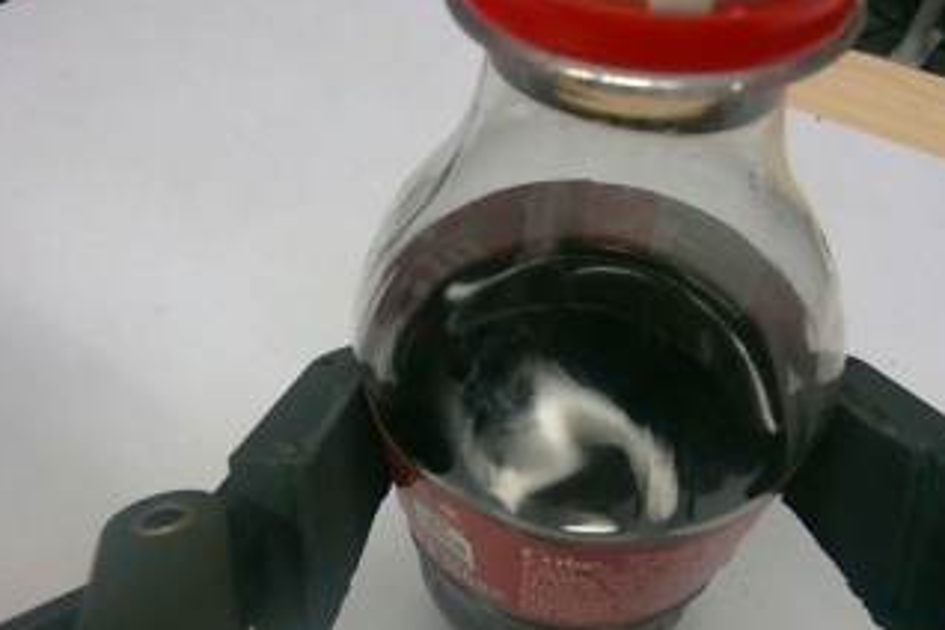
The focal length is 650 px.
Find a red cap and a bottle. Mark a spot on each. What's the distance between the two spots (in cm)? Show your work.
Red cap: pixel (655, 31), depth ≈ 4.8 cm
Bottle: pixel (598, 340), depth ≈ 6.7 cm
Offset in the image plane ≈ 2.3 cm
Depth offset = 6.7 − 4.8 = 1.9 cm
Total distance = √(offset in the image plane² + depth offset²) = √(2.3² + 1.9²) = 3.0 cm
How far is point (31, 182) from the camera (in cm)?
26.5
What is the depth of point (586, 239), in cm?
6.6
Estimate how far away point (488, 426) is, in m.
0.070
